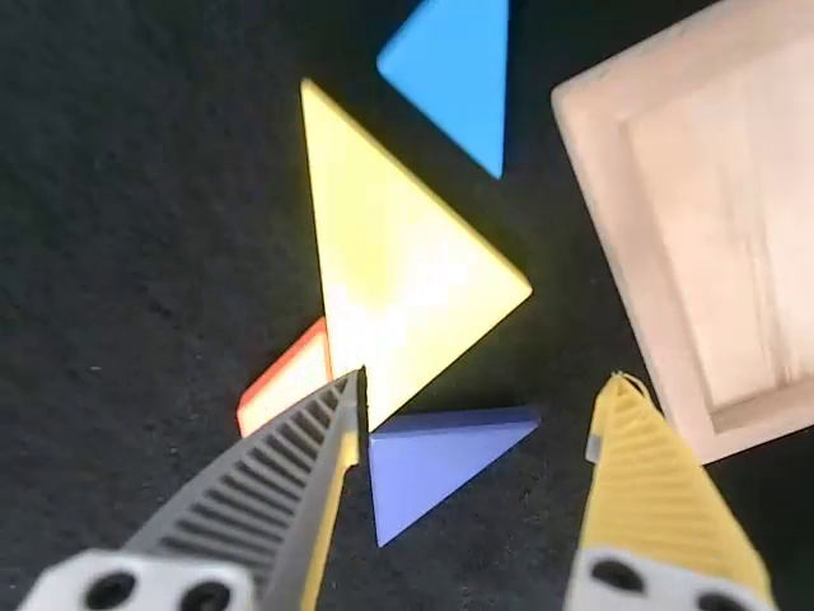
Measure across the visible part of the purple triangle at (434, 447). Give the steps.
True size ≈ 2.5 cm
Endpoints: (409, 415), (462, 484)
Size in pixels = √((462 - 409)² + (484 - 415)²) = 87 px
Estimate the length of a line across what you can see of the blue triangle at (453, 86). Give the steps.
True size ≈ 2.2 cm
Endpoints: (391, 84), (505, 89)
Size in pixels = √((505 - 391)² + (89 - 84)²) = 114 px
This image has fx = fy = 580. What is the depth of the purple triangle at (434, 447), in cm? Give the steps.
Depth = focal length · true size / size in pixels = 580 · 2.5 / 87 = 16.7 cm
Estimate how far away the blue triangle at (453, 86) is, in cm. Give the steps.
Depth = focal length · true size / size in pixels = 580 · 2.2 / 114 = 11.2 cm
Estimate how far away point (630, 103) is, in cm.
11.2
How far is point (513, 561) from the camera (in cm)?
20.1
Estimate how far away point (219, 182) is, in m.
0.122
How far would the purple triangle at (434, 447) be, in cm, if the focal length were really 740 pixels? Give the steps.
Depth = focal length · true size / size in pixels = 740 · 2.5 / 87 = 21.3 cm
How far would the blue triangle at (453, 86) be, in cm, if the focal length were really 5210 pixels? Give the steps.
Depth = focal length · true size / size in pixels = 5210 · 2.2 / 114 = 100.5 cm
